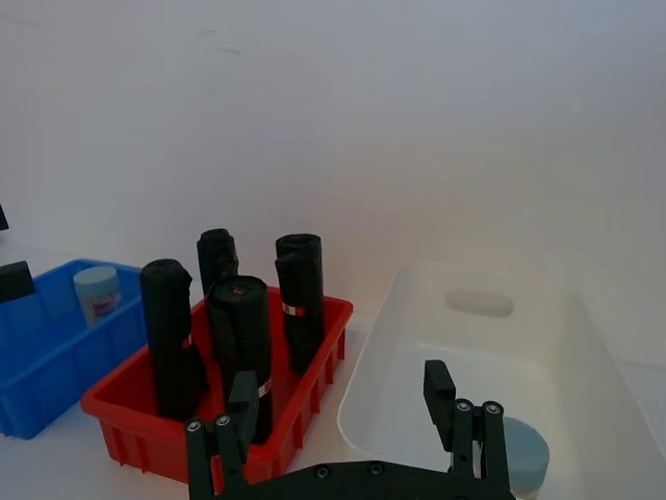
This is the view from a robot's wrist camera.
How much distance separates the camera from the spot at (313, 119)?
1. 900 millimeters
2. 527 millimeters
2. 527 millimeters
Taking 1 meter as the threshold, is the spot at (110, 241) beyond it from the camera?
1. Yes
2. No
2. No
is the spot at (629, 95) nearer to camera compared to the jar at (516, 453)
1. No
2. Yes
1. No
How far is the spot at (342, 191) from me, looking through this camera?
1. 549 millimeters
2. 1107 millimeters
1. 549 millimeters
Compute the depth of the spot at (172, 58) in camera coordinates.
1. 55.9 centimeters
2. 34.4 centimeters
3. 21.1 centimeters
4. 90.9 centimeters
1. 55.9 centimeters
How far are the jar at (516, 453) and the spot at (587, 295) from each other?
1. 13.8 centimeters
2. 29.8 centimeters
2. 29.8 centimeters
